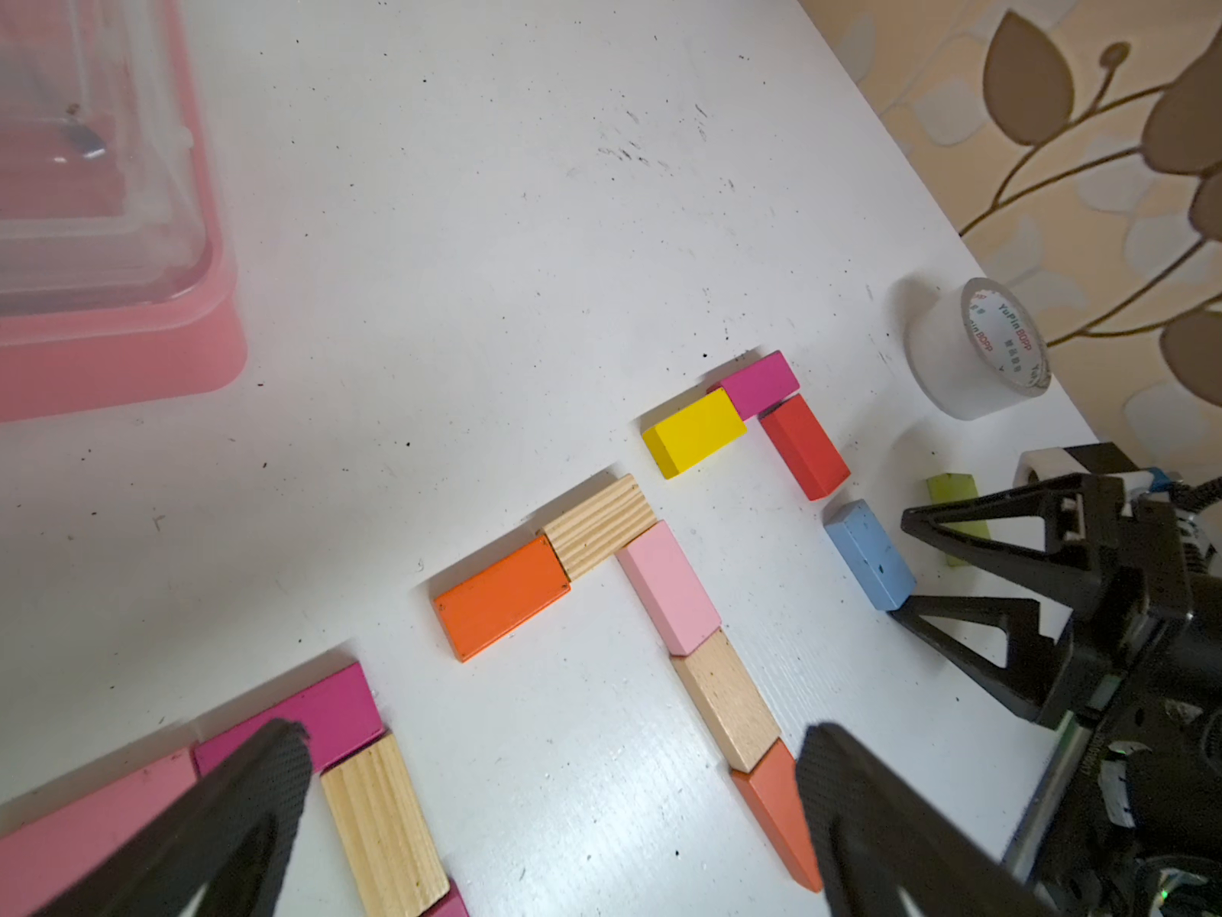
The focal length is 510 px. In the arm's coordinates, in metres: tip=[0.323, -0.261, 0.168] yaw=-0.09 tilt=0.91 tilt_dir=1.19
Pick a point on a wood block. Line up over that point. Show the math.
Wood block: at (403, 883)
Going straight down, the gripper lands at: (440, 710)
Gap right in the picture ~ -0.011 m
Gap up in the picture ~ -0.054 m
Picture right, in the arm's axes = (cos(yaw), sin(yaw)) = (cos(-0.09), sin(-0.09)) = (0.996, -0.090)
Picture up, in the arm's axes = (-sin(yaw), cos(yaw)) = (0.090, 0.996)
Move = gap right * picture right + gap up * picture up = -0.011 * (0.996, -0.090) + (-0.054) * (0.090, 0.996) = (-0.016, -0.053) m
New position = tip + move = (0.323, -0.261) + (-0.016, -0.053) = (0.307, -0.314) m
Length of the move = sqrt((-0.016)**2 + (-0.053)**2) = 0.055 m
Lined up to begin with (within 0.02 m)? 0.055 >= 0.02, so no
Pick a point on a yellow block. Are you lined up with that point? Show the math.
Yellow block: at (704, 425)
Going straight down, the gripper lands at: (440, 710)
Gap right in the picture ~ 0.139 m
Gap up in the picture ~ 0.142 m
Picture right, in the arm's axes = (cos(yaw), sin(yaw)) = (cos(-0.09), sin(-0.09)) = (0.996, -0.090)
Picture up, in the arm's axes = (-sin(yaw), cos(yaw)) = (0.090, 0.996)
Move = gap right * picture right + gap up * picture up = 0.139 * (0.996, -0.090) + 0.142 * (0.090, 0.996) = (0.151, 0.129) m
New position = tip + move = (0.323, -0.261) + (0.151, 0.129) = (0.474, -0.132) m
Length of the move = sqrt(0.151**2 + 0.129**2) = 0.199 m
Lined up (within 0.02 m)? 0.199 >= 0.02, so no
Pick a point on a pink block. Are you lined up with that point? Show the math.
Pink block: at (663, 578)
Going straight down, the gripper lands at: (440, 710)
Gap right in the picture ~ 0.106 m
Gap up in the picture ~ 0.058 m
Picture right, in the arm's axes = (cos(yaw), sin(yaw)) = (cos(-0.09), sin(-0.09)) = (0.996, -0.090)
Picture up, in the arm's axes = (-sin(yaw), cos(yaw)) = (0.090, 0.996)
Move = gap right * picture right + gap up * picture up = 0.106 * (0.996, -0.090) + 0.058 * (0.090, 0.996) = (0.111, 0.048) m
New position = tip + move = (0.323, -0.261) + (0.111, 0.048) = (0.434, -0.213) m
Length of the move = sqrt(0.111**2 + 0.048**2) = 0.121 m
Lined up (within 0.02 m)? 0.121 >= 0.02, so no
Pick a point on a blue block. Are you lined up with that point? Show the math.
Blue block: at (877, 565)
Going straight down, the gripper lands at: (440, 710)
Gap right in the picture ~ 0.261 m
Gap up in the picture ~ 0.074 m
Picture right, in the arm's axes = (cos(yaw), sin(yaw)) = (cos(-0.09), sin(-0.09)) = (0.996, -0.090)
Picture up, in the arm's axes = (-sin(yaw), cos(yaw)) = (0.090, 0.996)
Move = gap right * picture right + gap up * picture up = 0.261 * (0.996, -0.090) + 0.074 * (0.090, 0.996) = (0.267, 0.050) m
New position = tip + move = (0.323, -0.261) + (0.267, 0.050) = (0.590, -0.211) m
Length of the move = sqrt(0.267**2 + 0.050**2) = 0.272 m
Lined up (within 0.02 m)? 0.272 >= 0.02, so no
